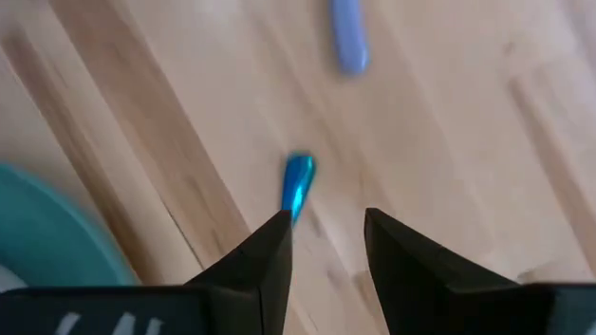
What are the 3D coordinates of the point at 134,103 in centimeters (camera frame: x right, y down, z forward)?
(-10.6, -4.1, 20.0)

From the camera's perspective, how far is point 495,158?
18.1 cm

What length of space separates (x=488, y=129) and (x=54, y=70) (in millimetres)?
277

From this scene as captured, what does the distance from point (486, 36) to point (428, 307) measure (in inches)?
6.80

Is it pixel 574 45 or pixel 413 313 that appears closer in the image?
pixel 413 313

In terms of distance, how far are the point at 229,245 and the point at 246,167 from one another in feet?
0.174

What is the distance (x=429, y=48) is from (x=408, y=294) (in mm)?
154

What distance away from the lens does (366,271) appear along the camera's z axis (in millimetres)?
197

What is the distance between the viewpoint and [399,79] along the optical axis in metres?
0.181

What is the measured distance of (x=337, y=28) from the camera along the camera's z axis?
17.8 cm

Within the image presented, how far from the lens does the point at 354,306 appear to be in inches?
7.91

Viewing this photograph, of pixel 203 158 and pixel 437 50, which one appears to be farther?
pixel 203 158

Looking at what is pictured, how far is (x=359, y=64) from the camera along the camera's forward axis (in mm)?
180

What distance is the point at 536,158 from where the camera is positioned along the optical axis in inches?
7.07

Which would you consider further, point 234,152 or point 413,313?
point 234,152

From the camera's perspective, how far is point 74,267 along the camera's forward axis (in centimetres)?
20.3

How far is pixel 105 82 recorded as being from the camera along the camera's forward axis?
20.1cm

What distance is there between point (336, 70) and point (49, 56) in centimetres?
18.7

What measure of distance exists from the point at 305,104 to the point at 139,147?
0.112 m

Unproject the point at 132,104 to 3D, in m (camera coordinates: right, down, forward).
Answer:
(-0.107, -0.040, 0.201)

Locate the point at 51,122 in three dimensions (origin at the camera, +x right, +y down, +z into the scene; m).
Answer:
(-0.165, -0.030, 0.208)
